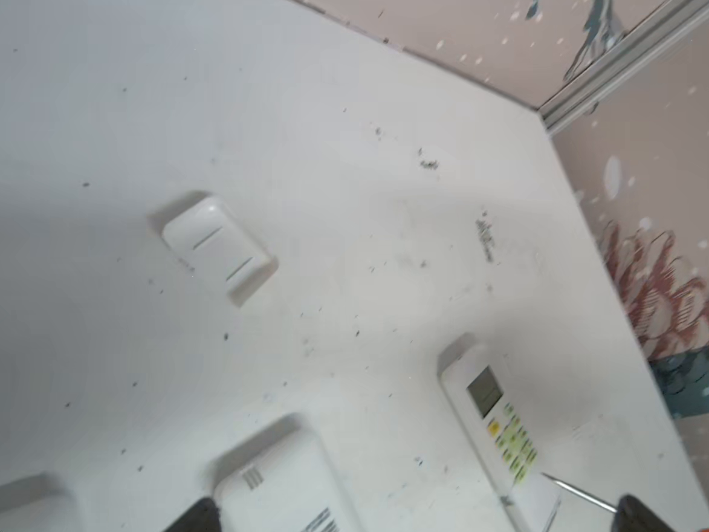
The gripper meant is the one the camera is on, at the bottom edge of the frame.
Distance from the jaw tips to the white remote control along the approach axis? (in m)
0.172 metres.

Camera view: the white remote control left or right of the gripper?
Right.

